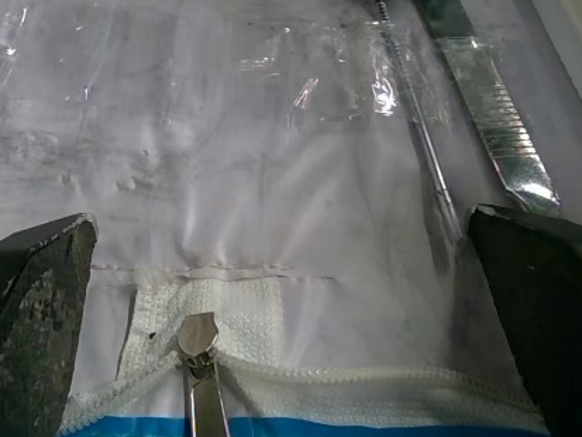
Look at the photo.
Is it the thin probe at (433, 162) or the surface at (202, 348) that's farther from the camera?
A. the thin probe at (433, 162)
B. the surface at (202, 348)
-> A. the thin probe at (433, 162)
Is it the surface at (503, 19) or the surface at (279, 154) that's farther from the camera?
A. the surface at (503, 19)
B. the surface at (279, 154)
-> A. the surface at (503, 19)
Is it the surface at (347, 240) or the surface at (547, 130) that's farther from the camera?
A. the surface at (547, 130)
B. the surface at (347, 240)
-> A. the surface at (547, 130)
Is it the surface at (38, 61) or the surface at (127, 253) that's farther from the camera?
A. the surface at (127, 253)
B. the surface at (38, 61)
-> B. the surface at (38, 61)
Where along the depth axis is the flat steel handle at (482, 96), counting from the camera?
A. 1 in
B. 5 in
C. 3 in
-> B. 5 in
